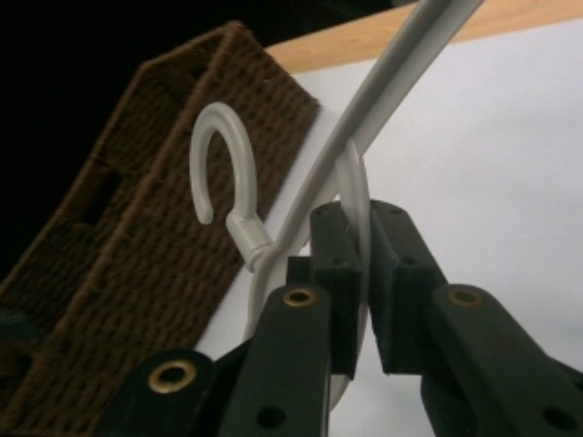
Looking at the spot at pixel 418,246 and the basket @ 170,208, what sits nearer the lens is the spot at pixel 418,246.
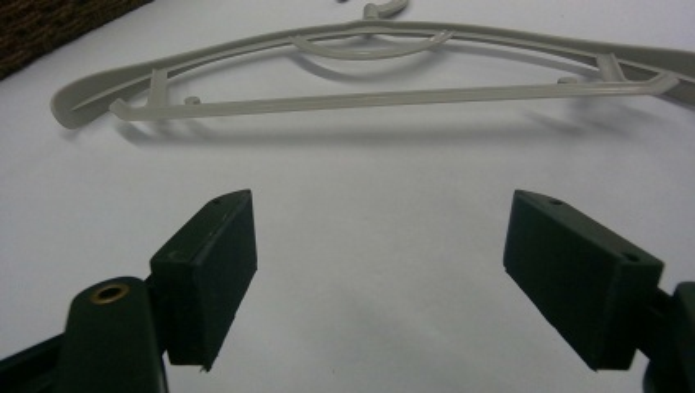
Looking at the spot at pixel 31,85 and the spot at pixel 115,167, what sits nearer the lens is the spot at pixel 115,167.
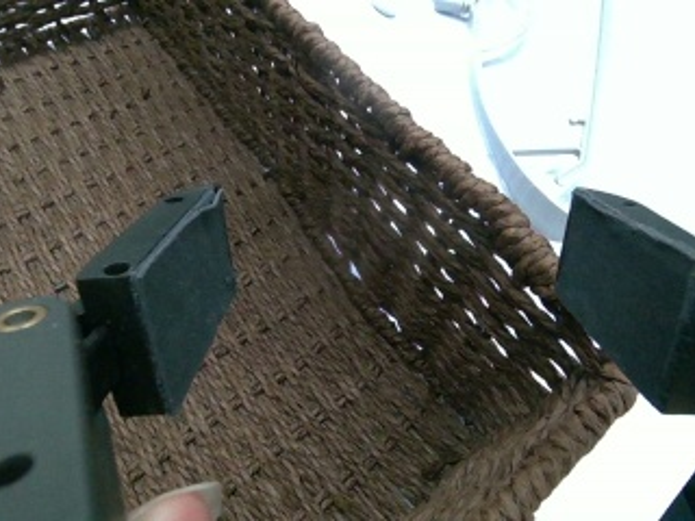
Looking at the spot at pixel 357,120 and the spot at pixel 648,441, what sits nearer the lens is the spot at pixel 357,120.
